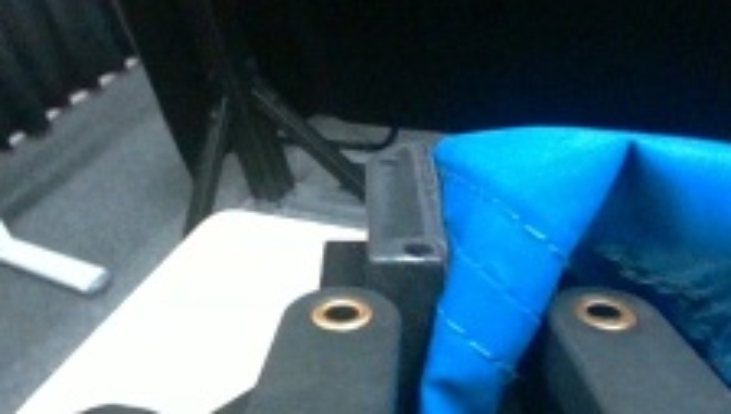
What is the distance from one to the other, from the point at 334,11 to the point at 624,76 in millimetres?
601

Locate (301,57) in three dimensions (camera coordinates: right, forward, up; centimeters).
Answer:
(-14.5, 160.2, 34.3)

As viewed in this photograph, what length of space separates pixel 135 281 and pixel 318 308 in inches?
61.57

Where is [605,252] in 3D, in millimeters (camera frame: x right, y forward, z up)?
(29, 87, -6)

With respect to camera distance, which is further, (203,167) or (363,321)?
(203,167)

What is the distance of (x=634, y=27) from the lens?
119.6 cm

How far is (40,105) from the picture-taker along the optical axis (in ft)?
7.316

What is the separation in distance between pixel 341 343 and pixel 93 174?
6.778 feet

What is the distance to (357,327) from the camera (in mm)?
72

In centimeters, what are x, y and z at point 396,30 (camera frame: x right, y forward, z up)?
(6.3, 144.1, 36.2)

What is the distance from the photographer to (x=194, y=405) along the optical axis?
463 millimetres

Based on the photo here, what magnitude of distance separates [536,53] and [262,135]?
62.6cm

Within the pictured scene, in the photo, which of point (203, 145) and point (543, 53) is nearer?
point (543, 53)

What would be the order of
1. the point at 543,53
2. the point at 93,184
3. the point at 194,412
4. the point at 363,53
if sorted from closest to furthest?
the point at 194,412
the point at 543,53
the point at 363,53
the point at 93,184

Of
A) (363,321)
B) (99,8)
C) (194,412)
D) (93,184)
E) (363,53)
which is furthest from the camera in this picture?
(99,8)

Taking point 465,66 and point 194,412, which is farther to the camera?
point 465,66

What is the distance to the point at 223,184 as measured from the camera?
1768 mm

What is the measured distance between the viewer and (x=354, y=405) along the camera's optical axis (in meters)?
0.062

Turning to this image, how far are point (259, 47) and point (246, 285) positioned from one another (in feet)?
3.879

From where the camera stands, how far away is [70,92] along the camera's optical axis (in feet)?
7.600

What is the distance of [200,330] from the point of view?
0.518 m

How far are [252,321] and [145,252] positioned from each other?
1.196m

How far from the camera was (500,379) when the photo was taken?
0.250 feet
